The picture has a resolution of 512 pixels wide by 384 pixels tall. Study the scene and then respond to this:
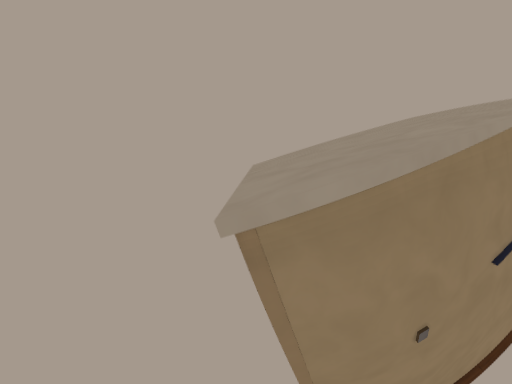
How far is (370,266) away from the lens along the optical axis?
80.8cm

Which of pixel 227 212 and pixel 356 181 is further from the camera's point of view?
pixel 227 212

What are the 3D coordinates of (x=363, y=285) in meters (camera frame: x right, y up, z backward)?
(0.474, -0.412, -0.822)

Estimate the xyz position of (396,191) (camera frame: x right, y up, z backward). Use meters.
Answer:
(0.567, 0.002, -0.757)

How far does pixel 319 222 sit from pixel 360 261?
0.873 feet

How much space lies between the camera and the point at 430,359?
95.6 cm

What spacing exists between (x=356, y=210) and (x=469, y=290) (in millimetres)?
1210

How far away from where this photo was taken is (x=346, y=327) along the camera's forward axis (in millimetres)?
862

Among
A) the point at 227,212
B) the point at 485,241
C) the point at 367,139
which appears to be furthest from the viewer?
the point at 367,139

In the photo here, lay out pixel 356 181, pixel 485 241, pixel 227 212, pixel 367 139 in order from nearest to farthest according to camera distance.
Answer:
pixel 356 181 < pixel 227 212 < pixel 485 241 < pixel 367 139

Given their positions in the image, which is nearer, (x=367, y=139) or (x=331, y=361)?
(x=331, y=361)

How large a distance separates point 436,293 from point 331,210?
2.962 ft

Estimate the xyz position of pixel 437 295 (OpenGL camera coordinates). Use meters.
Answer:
(1.040, -0.593, -0.846)

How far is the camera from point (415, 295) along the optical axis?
0.84 m

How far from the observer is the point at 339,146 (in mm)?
2123

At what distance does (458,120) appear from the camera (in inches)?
43.58

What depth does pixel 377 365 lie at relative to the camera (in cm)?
92.8

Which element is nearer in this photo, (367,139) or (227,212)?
(227,212)

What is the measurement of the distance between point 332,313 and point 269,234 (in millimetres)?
500

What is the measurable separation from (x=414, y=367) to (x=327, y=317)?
46.28 inches

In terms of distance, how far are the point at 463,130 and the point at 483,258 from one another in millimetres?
887

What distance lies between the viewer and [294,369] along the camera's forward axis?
91.3 centimetres

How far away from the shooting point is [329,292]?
826 millimetres
